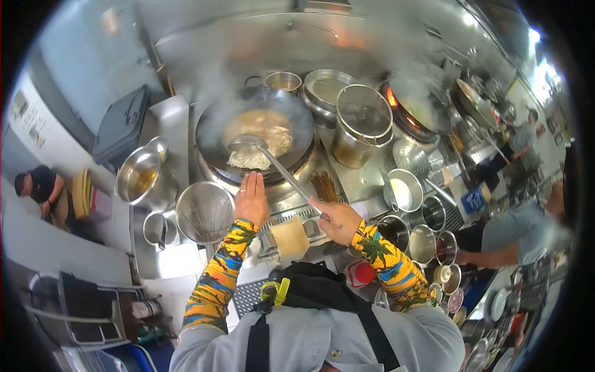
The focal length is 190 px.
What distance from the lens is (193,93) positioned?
0.862 meters

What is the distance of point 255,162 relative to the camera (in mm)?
645

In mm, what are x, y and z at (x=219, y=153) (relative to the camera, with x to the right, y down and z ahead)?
(-247, -122, 638)

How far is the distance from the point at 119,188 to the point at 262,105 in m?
0.708

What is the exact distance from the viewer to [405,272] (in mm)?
322

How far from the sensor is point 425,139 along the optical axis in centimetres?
81.8

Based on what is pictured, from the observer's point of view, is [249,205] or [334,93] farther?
[334,93]

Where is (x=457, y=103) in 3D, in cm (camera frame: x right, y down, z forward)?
(147.4, -73.3, 101.6)

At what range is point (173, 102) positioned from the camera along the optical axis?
901 millimetres

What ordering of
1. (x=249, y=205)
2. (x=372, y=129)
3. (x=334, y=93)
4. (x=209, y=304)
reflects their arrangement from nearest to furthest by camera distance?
(x=209, y=304)
(x=249, y=205)
(x=372, y=129)
(x=334, y=93)

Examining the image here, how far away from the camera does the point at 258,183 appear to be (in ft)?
1.612

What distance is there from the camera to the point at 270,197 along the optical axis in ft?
2.439

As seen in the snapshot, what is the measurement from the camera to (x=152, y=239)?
0.600 metres

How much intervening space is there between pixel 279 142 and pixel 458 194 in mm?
2353

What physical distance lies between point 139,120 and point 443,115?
5.829ft

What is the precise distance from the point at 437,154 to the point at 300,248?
1.073 m

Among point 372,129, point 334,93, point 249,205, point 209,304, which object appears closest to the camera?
point 209,304

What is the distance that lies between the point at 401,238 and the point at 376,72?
1059 mm

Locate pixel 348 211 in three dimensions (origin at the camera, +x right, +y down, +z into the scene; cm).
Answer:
(11.8, 4.6, 36.0)

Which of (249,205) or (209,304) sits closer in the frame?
(209,304)

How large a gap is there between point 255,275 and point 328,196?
3.346 ft

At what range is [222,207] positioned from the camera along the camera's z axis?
747 mm
